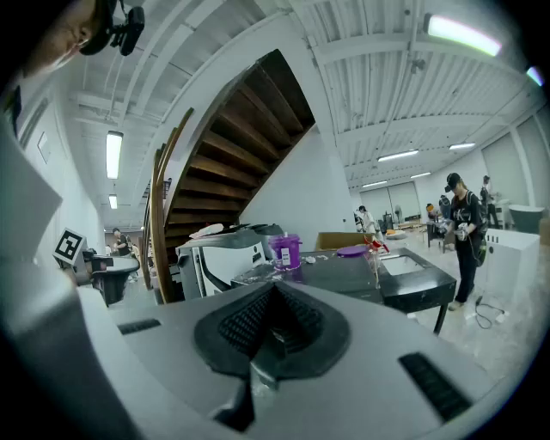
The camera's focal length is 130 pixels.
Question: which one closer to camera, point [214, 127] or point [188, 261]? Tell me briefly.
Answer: The nearer to the camera, of point [214, 127] and point [188, 261], is point [188, 261].

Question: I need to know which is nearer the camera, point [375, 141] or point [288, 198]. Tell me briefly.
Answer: Between point [375, 141] and point [288, 198], the lens is nearest to point [288, 198].

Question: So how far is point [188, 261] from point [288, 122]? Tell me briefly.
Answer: The segment joining point [188, 261] and point [288, 122] has a length of 2.0 m.

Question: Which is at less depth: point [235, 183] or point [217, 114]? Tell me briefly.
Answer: Between point [235, 183] and point [217, 114], the one more in the foreground is point [217, 114].

